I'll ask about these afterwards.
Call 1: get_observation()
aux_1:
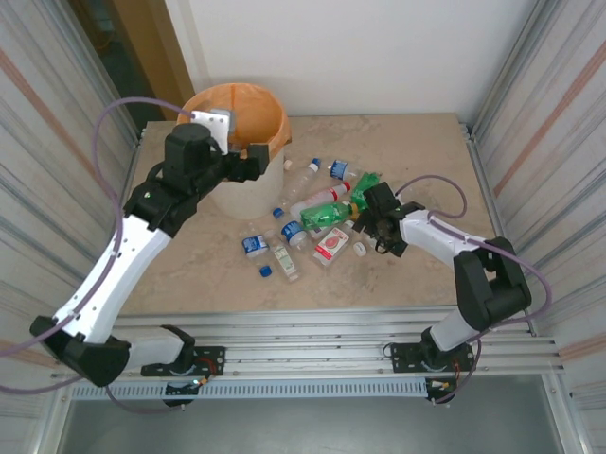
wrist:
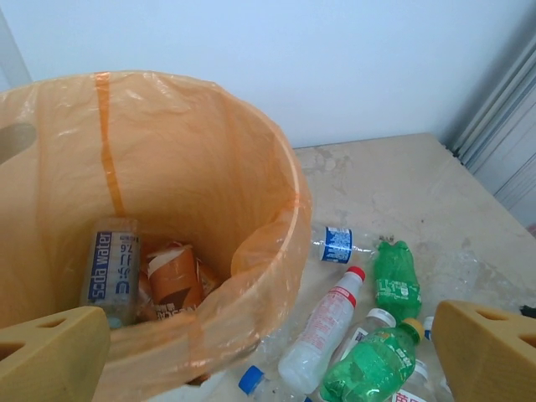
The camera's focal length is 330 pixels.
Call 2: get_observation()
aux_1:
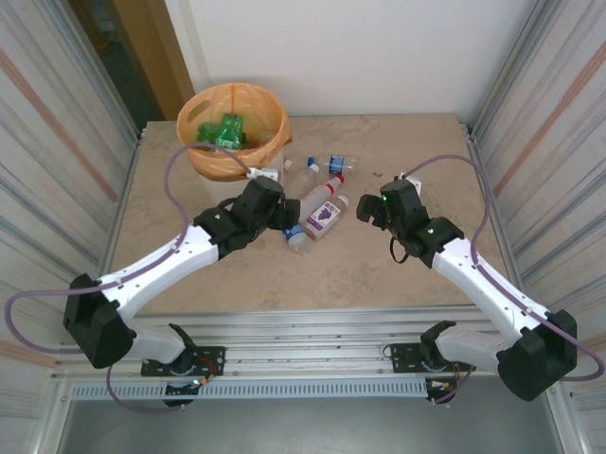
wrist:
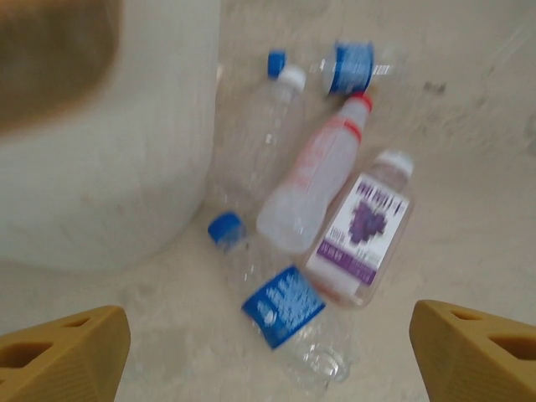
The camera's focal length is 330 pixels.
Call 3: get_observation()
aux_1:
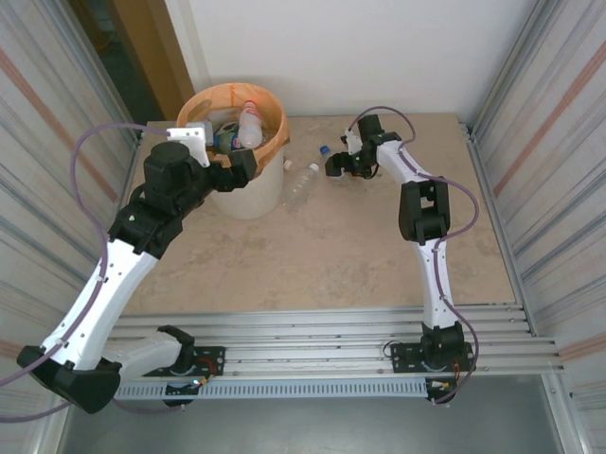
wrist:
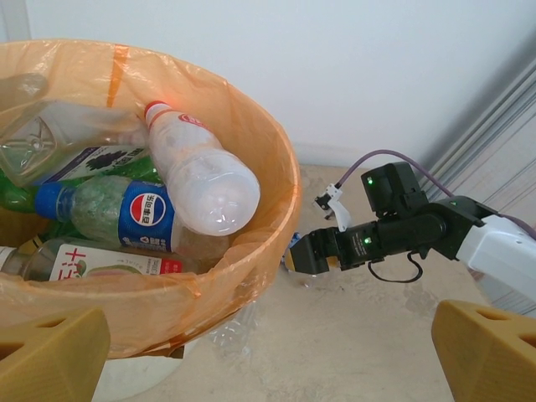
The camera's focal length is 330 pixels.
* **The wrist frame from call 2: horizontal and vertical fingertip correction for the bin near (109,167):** 0.072 meters to the left; 0.020 meters up.
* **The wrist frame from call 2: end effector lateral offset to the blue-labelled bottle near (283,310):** 0.012 meters to the right.
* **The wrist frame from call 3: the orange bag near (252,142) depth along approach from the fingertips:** 0.248 meters.
